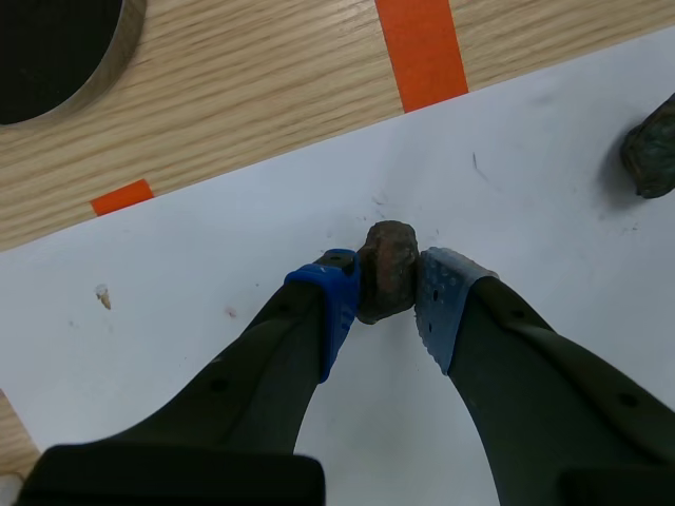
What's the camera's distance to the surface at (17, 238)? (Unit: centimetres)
Approximately 12.9 cm.
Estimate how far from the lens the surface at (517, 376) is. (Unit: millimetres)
96 mm.
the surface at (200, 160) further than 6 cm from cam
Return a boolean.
True
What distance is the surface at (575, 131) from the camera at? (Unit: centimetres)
It's 12.0 cm away.
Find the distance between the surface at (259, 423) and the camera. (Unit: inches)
The depth is 3.2 in.
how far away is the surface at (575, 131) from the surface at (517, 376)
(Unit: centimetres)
I'd say 7.4 cm.
